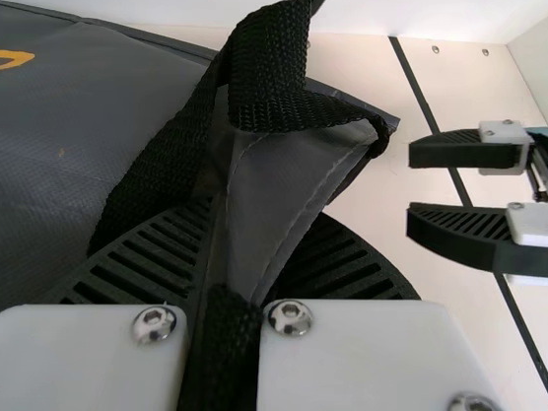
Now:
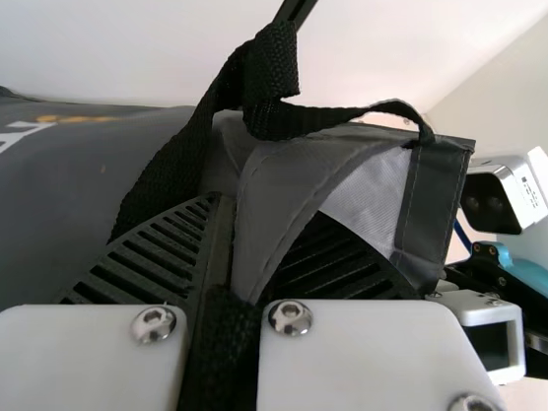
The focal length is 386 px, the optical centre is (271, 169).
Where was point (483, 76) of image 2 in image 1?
out of view
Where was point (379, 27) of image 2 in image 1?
out of view
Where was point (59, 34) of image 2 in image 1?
out of view
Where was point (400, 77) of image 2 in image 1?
out of view
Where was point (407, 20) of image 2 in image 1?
out of view
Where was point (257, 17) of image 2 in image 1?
out of view
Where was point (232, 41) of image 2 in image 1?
out of view
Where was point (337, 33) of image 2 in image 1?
out of view
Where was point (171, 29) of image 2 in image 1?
out of view
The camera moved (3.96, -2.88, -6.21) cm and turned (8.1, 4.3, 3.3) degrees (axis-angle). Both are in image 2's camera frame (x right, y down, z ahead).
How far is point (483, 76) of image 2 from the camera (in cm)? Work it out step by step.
Match in image 1: out of view, so can't triangulate
Depth ~ 73.4 cm
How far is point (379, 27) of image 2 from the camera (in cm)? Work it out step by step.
Match in image 1: out of view, so can't triangulate
Depth ~ 50.8 cm
